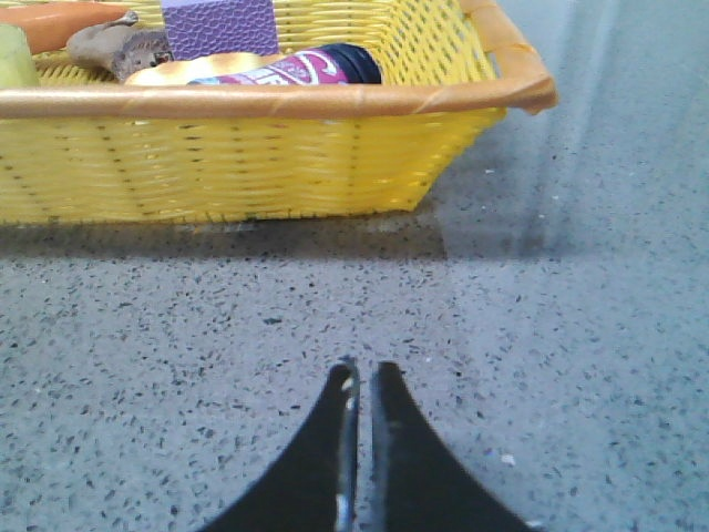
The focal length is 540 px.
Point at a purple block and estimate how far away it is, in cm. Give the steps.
Location: (203, 28)
Opposite edges: (166, 29), (275, 29)
Apparent span = 275 - 166 = 109 px
Actual span ≈ 5.8 cm
Distance = focal length × actual span / apparent span = 540 × 5.8 / 109 = 28.7 cm
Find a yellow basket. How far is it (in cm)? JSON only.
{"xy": [96, 150], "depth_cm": 18.2}
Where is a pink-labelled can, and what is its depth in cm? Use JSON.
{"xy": [340, 63], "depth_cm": 23.6}
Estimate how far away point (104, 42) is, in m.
0.34
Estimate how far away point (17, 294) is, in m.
0.20
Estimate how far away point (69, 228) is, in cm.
23.4
